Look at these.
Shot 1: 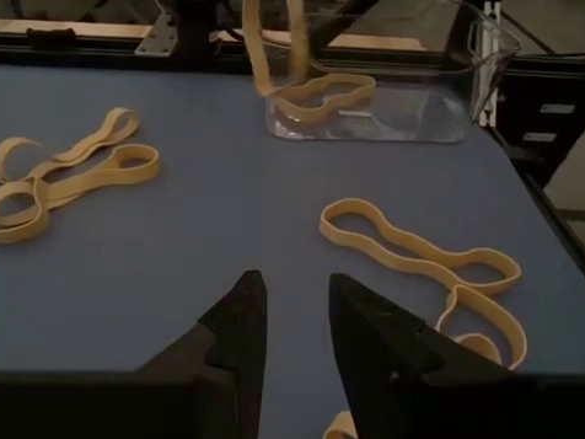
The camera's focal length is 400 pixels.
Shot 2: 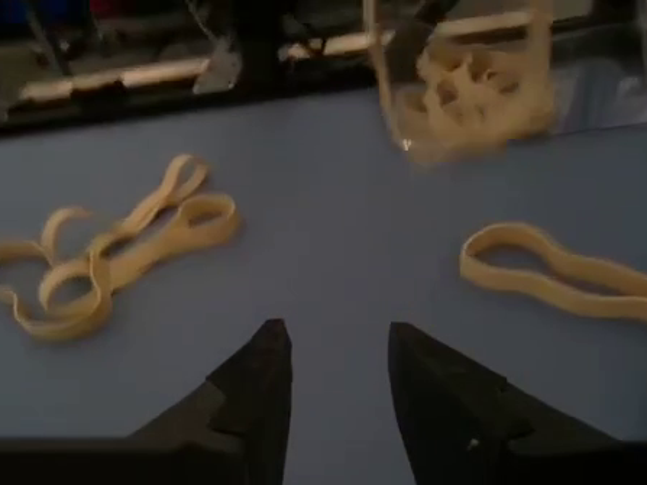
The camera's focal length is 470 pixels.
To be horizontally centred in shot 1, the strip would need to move right.
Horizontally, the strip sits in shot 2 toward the left.
